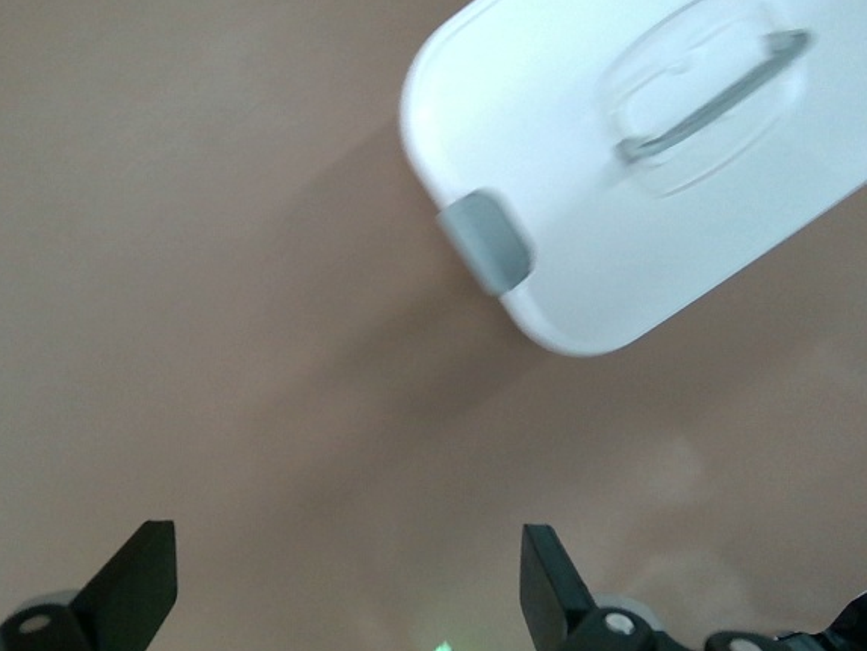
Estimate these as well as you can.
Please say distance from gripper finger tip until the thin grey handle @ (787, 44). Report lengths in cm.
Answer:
39.0
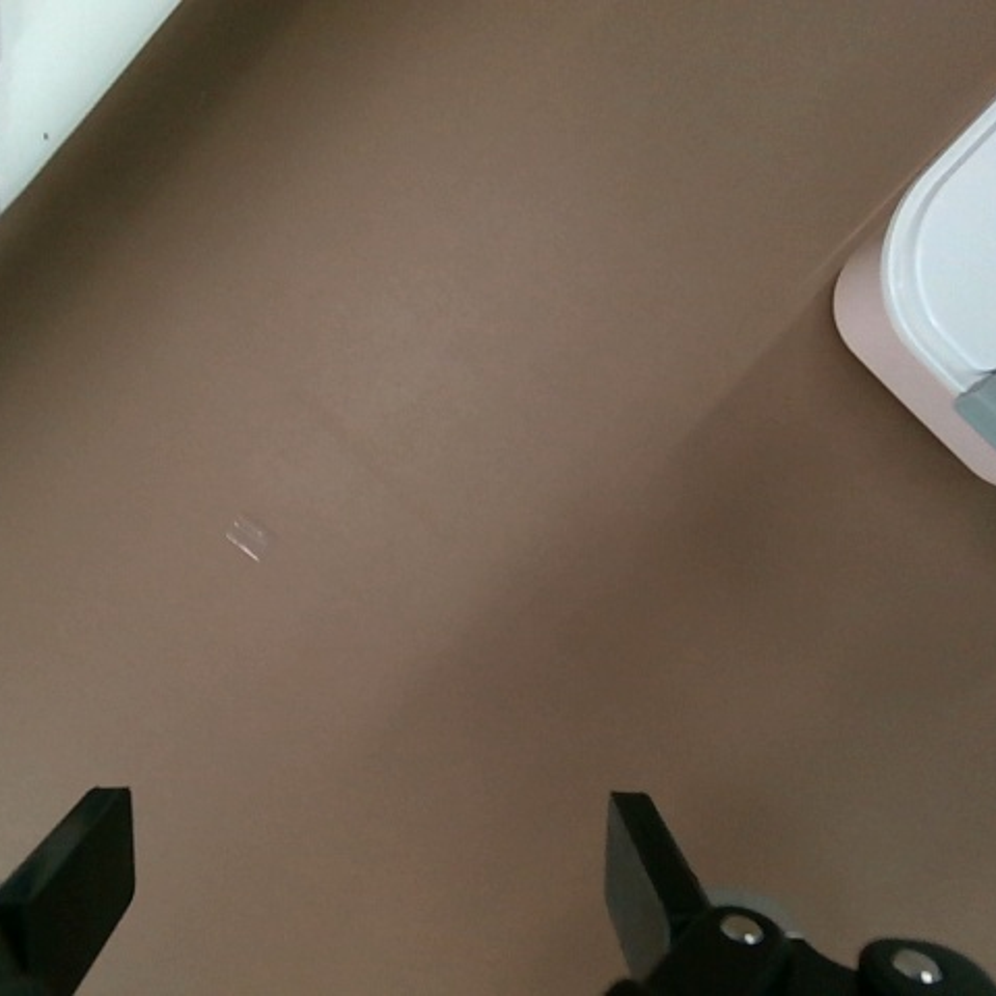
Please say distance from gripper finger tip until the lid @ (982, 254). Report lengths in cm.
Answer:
38.5
